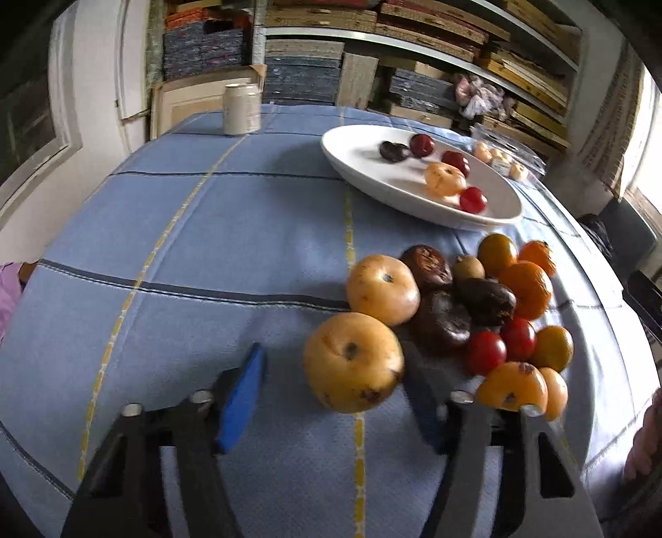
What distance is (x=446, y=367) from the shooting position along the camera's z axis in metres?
0.135

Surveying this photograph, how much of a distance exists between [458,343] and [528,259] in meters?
0.138

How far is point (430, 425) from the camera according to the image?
0.069 metres

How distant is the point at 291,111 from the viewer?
47.1cm

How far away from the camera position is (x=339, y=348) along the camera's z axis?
0.326 feet

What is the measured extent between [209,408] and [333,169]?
0.905ft

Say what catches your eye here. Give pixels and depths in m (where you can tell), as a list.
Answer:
- white oval plate [360, 165]
- blue checked tablecloth [207, 231]: 0.187 m
- drink can [241, 108]: 0.307 m

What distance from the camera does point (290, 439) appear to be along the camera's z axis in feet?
0.335

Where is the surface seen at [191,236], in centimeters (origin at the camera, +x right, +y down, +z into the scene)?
(-11.4, -3.7, 18.2)

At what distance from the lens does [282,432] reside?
0.104 m

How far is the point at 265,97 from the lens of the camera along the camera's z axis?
3.413 feet

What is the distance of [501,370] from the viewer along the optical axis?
106 mm

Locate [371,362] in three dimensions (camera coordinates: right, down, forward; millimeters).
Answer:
(15, 31, 93)

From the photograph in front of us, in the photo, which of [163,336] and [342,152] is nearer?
[163,336]

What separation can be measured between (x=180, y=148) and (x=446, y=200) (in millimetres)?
373

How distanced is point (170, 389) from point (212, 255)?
0.099 metres

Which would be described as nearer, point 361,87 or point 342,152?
point 342,152

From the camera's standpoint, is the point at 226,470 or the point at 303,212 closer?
the point at 226,470
